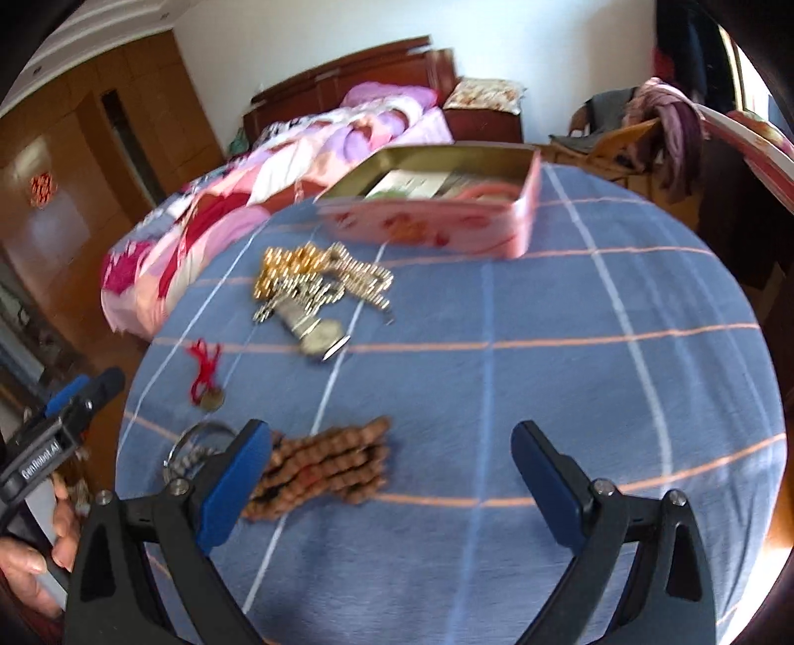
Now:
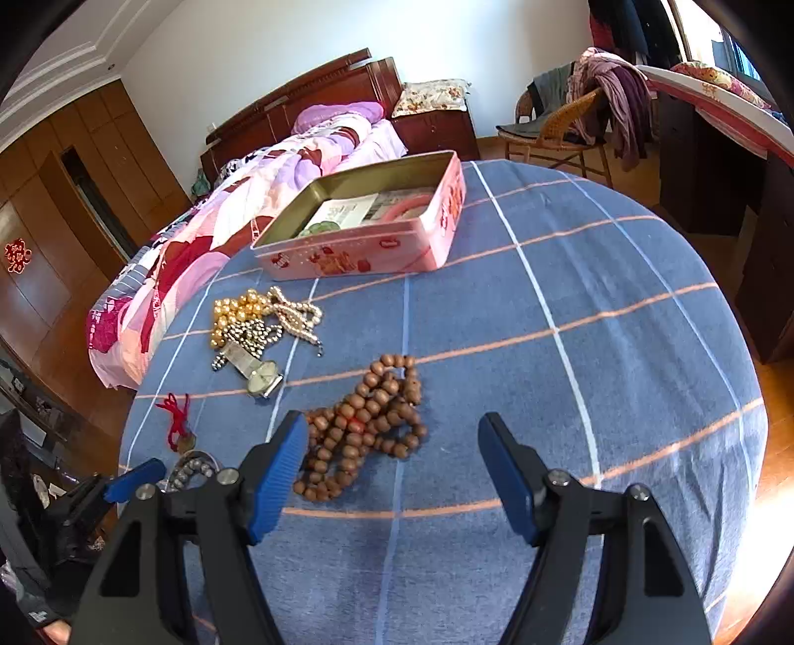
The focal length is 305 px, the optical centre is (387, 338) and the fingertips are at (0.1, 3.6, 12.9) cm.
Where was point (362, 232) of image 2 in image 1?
[443, 206]
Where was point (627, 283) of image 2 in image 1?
[690, 308]
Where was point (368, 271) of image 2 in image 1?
[444, 246]
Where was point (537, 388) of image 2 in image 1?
[616, 389]
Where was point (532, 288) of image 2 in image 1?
[607, 295]
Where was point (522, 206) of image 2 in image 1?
[596, 215]
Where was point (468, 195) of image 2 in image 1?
[542, 194]
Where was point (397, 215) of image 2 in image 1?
[474, 197]
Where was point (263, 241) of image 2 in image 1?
[327, 197]
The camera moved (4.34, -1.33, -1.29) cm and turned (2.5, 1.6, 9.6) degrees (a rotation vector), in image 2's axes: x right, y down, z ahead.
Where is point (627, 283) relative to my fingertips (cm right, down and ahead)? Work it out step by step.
Match in image 1: (690, 308)
Lens distortion: too large to triangulate
Estimated depth ~ 15.0 cm
Right of the camera ~ 15.6 cm
Down from the camera ~ -3.6 cm
Offset = (right, down, depth) - fingertips = (15.6, -3.6, 15.0) - (0.1, 3.6, 12.9) = (15.5, -7.2, 2.1) cm
If I closed now, would that point be between the fingertips? no
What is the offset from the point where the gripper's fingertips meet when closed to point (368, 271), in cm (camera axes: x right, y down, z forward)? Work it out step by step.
Match in image 1: (444, 246)
Lens distortion: small
Corrected for the turn = (444, 246) rotated by (-2.5, -1.6, -9.6) degrees = (420, 253)
Parallax in x = 420 - 368 = 52 px
Pixels from centre = 420 - 387 = 33 px
Depth = (focal length * move right - pixels from centre * move ahead) / parallax = (305 * 4.34 - 33 * (-1.29)) / 52 = (1323.7 - (-42.57)) / 52 = 1366.27 / 52 = 26.3 cm
Right of the camera = (x - centre x) * depth / focal length = (368 - 387) * 26.3 / 305 = -1.6 cm
Down from the camera = (y - centre y) * depth / focal length = (271 - 338) * 26.3 / 305 = -5.8 cm
Offset = (right, down, depth) - fingertips = (-1.6, -5.8, 26.3) - (0.1, 3.6, 12.9) = (-1.7, -9.4, 13.4) cm
If I closed now, would that point be between the fingertips? no
